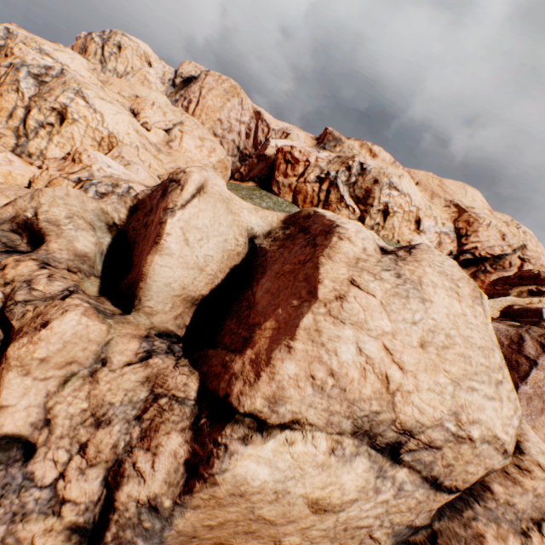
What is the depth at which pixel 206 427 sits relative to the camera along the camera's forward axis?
8.44 ft

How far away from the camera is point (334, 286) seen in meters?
3.08

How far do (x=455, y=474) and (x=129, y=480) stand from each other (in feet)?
9.89

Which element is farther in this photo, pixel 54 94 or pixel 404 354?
pixel 54 94

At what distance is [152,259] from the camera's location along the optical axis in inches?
163

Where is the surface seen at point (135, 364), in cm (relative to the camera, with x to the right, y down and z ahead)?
(-168, 113, 335)

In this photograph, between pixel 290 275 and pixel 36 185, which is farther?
pixel 36 185

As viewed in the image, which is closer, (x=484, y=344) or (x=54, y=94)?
(x=484, y=344)

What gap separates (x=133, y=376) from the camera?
3.18m

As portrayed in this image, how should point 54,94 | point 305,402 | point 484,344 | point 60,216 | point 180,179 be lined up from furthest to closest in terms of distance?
1. point 54,94
2. point 60,216
3. point 180,179
4. point 484,344
5. point 305,402

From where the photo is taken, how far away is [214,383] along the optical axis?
9.59 feet

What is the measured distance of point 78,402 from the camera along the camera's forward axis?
2.89 meters

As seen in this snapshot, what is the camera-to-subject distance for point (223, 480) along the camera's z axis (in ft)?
7.31

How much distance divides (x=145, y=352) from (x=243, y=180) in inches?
2784

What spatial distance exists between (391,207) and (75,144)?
5331 cm

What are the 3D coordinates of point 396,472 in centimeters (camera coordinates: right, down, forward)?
(116, 187, 256)

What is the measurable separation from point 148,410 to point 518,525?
391 cm

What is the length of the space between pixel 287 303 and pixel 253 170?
7038 cm

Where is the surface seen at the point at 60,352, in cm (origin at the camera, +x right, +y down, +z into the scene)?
(-227, 86, 293)

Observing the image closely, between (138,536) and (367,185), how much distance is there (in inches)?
2344

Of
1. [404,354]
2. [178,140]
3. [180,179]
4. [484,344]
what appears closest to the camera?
[404,354]

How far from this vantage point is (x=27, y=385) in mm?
2791

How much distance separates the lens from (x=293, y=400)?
97.0 inches
